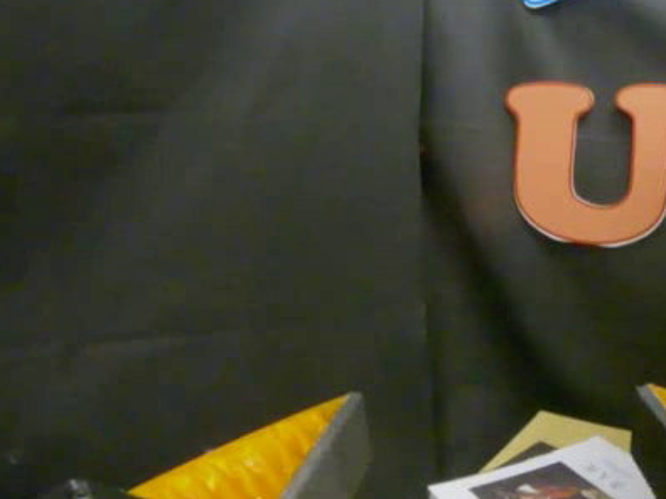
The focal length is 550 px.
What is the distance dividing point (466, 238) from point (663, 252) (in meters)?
0.39

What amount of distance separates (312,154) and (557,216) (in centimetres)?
45.7

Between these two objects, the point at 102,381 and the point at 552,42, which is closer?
the point at 102,381

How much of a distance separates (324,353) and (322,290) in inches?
4.91

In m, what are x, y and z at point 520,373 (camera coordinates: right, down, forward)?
(0.370, 0.304, 1.053)

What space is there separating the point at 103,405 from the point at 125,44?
537mm

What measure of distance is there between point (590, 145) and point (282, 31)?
0.57 m

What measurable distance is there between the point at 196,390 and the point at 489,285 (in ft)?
2.00

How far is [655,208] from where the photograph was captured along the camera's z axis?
2.608 feet

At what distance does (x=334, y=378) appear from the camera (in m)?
0.93

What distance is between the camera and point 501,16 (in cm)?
89.4

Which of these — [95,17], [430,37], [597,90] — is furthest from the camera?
[430,37]

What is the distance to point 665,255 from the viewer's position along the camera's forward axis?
0.81 meters

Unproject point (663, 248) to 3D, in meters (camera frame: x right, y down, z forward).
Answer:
(0.566, 0.015, 0.810)

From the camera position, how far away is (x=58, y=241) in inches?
24.73

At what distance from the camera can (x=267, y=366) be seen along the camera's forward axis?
847 mm

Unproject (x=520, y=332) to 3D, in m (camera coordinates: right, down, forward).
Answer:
(0.364, 0.199, 1.028)

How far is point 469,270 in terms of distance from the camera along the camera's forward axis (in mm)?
1068

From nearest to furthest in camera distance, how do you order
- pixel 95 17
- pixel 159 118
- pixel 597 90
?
pixel 95 17
pixel 159 118
pixel 597 90

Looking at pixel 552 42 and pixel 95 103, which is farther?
pixel 552 42

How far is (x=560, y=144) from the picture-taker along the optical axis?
880 millimetres

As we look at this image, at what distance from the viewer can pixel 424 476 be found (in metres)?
1.11
